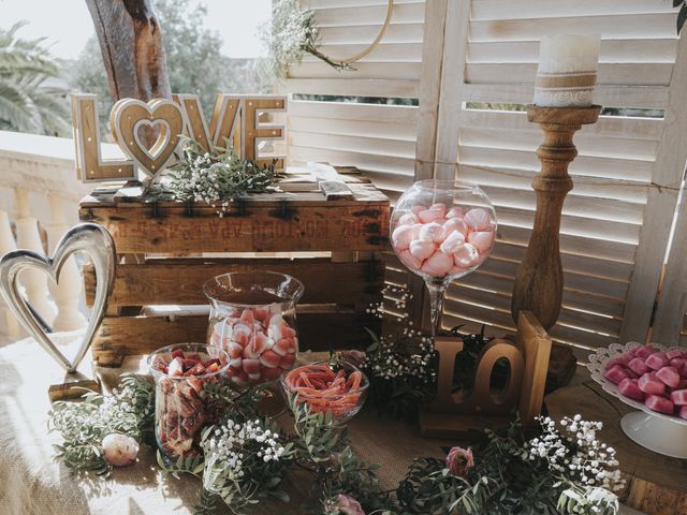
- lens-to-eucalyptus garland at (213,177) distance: 148 cm
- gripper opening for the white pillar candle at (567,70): 11 cm
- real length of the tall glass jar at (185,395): 16 cm
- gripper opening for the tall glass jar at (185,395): 9 cm
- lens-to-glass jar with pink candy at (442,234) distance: 130 cm
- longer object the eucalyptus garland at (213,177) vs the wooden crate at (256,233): the wooden crate
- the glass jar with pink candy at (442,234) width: 16 cm
